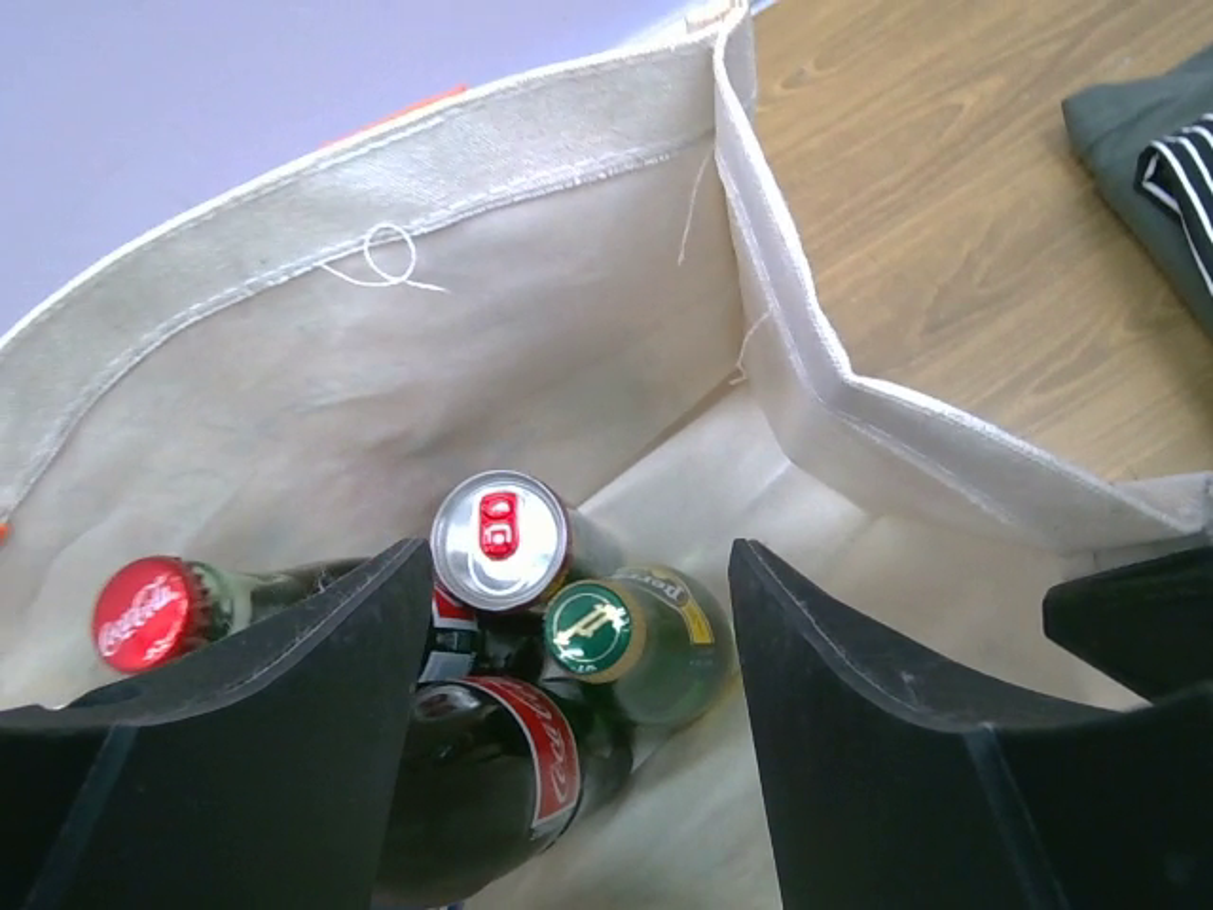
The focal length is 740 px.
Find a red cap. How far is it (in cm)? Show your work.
Position in the image: (144, 615)
Opposite edges: (95, 641), (198, 585)
Span in pixels = sqrt((198 - 95)^2 + (641 - 585)^2) = 117 px
Real span: about 2.5 cm
Depth = focal length * real span / span in pixels = 740 * 2.5 / 117 = 15.8 cm
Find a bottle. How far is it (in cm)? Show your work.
Position in the image: (506, 759)
Opposite edges: (500, 874), (512, 679)
Span in pixels = sqrt((512 - 500)^2 + (874 - 679)^2) = 195 px
Real span: about 5.7 cm
Depth = focal length * real span / span in pixels = 740 * 5.7 / 195 = 21.6 cm
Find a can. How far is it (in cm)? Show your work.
Position in the image: (506, 541)
Opposite edges: (473, 605), (559, 499)
Span in pixels = sqrt((559 - 473)^2 + (605 - 499)^2) = 136 px
Real span: about 5.0 cm
Depth = focal length * real span / span in pixels = 740 * 5.0 / 136 = 27.2 cm
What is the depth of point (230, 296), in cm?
19.6
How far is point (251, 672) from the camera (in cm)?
8.2
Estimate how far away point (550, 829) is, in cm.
22.5
